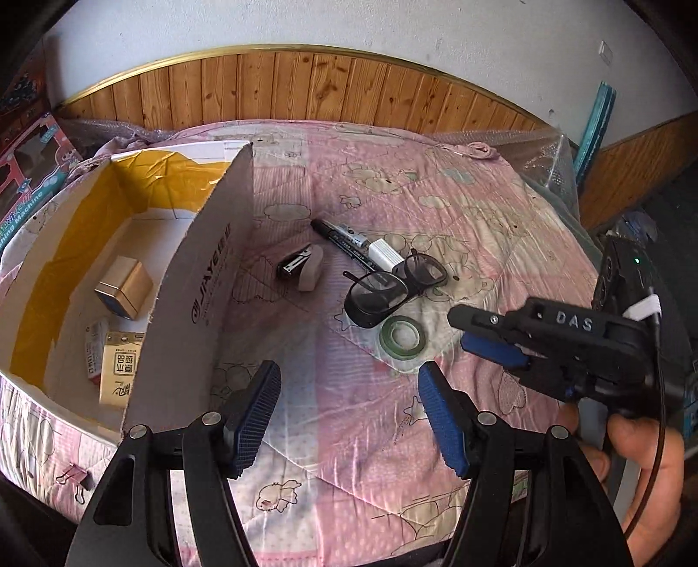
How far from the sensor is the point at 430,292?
1.058 ft

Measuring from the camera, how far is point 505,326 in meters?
0.15

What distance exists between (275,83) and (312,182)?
1.149 feet

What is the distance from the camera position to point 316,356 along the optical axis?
0.818 feet

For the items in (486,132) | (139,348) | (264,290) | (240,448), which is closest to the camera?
(240,448)

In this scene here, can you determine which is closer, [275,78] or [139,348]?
[139,348]

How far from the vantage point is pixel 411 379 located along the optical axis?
9.83 inches

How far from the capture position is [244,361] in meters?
0.23

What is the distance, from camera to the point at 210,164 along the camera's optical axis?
0.27m

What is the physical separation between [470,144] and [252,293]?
771mm

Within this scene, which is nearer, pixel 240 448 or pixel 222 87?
pixel 240 448

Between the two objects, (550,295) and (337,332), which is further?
(550,295)

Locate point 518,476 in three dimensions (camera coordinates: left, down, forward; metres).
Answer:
(-0.180, 0.193, 0.193)

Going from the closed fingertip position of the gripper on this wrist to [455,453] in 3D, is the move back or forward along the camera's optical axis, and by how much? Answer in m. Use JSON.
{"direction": "back", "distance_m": 0.063}

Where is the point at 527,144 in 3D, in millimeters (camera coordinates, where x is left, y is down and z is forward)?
(-623, -527, 669)

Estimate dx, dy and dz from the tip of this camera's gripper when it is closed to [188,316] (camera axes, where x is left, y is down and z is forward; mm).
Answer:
(109, -21, 29)

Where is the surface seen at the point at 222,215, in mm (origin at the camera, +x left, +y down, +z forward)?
(109, -69, 207)

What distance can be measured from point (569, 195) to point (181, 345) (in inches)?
45.72

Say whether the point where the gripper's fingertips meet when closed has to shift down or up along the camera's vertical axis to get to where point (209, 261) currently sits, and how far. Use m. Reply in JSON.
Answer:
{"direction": "up", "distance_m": 0.062}

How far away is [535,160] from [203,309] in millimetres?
1091

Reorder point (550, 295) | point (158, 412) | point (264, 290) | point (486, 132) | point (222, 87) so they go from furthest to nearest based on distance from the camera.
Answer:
point (486, 132), point (222, 87), point (550, 295), point (264, 290), point (158, 412)

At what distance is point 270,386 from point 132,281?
22.8 cm

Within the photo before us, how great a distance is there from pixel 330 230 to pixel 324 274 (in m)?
0.07

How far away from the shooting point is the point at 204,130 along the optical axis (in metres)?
0.51

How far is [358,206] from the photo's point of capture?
0.41m

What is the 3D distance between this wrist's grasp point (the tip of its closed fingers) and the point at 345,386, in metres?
0.12

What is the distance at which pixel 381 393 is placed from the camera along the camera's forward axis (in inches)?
9.34
